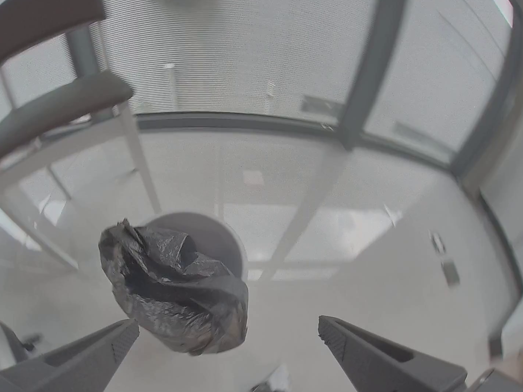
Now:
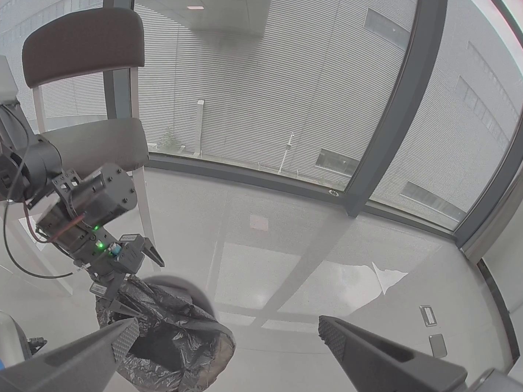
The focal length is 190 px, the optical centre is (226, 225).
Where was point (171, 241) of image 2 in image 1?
[170, 194]
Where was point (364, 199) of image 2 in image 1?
[358, 133]
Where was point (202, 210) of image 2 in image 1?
[197, 160]
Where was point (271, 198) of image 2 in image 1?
[266, 140]
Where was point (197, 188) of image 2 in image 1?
[187, 140]
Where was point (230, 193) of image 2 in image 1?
[222, 140]
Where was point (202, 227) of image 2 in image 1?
[200, 176]
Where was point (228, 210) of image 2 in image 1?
[224, 156]
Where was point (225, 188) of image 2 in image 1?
[216, 136]
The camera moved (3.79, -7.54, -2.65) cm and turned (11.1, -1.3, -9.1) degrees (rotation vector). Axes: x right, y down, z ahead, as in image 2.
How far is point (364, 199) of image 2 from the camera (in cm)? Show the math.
Same point in image 1: (358, 133)
Lens distortion: too large to triangulate
Estimated depth ~ 99.9 cm
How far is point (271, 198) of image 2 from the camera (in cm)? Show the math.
Same point in image 1: (266, 140)
Lens distortion: too large to triangulate
Estimated depth ~ 109.4 cm
